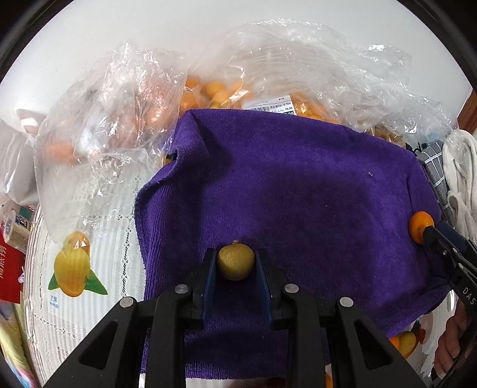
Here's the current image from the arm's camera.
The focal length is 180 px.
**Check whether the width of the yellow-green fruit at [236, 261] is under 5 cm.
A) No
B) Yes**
B

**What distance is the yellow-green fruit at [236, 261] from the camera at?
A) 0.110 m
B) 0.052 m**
A

